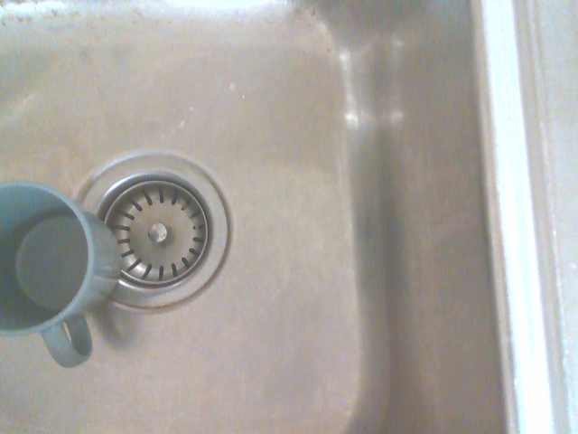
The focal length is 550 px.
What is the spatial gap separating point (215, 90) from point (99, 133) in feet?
0.222

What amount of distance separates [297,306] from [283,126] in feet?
0.332

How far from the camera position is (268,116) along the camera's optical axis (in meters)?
0.308

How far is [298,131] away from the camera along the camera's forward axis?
12.14 inches

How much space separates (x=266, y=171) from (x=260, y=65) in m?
0.060

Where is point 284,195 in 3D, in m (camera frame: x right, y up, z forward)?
(-0.002, 0.013, 0.305)

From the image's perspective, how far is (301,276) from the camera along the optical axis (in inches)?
11.89

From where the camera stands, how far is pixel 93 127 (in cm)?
30.4

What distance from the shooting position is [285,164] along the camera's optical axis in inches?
12.07

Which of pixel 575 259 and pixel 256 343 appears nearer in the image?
pixel 575 259

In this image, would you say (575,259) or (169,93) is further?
(169,93)

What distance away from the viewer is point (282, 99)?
1.014ft

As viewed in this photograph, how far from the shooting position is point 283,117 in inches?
12.14

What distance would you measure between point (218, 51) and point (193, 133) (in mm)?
49

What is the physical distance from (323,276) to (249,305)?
1.72 inches

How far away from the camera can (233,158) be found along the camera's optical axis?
1.001ft

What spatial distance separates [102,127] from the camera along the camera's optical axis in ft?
0.997

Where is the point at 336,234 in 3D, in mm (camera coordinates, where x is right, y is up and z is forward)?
(27, -9, 305)

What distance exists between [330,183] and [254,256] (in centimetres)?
5.9

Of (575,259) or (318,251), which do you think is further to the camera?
(318,251)

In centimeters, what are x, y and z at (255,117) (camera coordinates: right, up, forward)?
(-1.9, 5.7, 30.8)
